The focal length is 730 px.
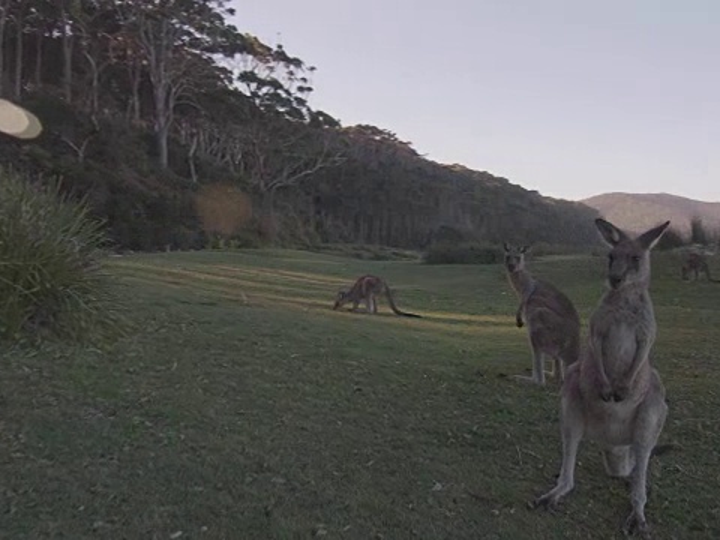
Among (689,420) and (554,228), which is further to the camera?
(554,228)

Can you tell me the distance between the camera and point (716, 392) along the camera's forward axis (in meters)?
7.26

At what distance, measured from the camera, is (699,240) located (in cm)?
2767

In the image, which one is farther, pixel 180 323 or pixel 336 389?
pixel 180 323

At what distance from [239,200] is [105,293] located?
37594 millimetres

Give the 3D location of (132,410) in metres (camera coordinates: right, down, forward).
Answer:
(-1.50, 0.93, 4.87)

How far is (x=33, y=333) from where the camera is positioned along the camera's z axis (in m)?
6.02

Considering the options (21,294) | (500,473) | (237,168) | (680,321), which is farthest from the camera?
(237,168)

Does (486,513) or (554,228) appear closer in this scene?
(486,513)

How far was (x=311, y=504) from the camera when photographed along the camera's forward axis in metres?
3.91

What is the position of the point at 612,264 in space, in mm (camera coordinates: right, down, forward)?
(1585, -33, 4576)

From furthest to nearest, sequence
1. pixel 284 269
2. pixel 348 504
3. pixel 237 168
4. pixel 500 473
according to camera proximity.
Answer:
pixel 237 168 → pixel 284 269 → pixel 500 473 → pixel 348 504

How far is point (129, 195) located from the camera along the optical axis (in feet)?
109

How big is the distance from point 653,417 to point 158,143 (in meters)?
41.7

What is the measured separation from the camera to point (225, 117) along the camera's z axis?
49844mm

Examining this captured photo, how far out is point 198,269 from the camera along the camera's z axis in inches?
755

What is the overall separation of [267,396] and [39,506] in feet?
8.02

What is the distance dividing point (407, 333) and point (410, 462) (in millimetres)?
5843

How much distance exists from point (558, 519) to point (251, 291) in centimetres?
1152

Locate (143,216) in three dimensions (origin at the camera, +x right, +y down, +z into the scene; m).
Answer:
(-9.71, -2.39, 33.04)

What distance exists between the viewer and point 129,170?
3625 cm

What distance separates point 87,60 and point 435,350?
141ft

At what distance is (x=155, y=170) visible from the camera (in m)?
38.9
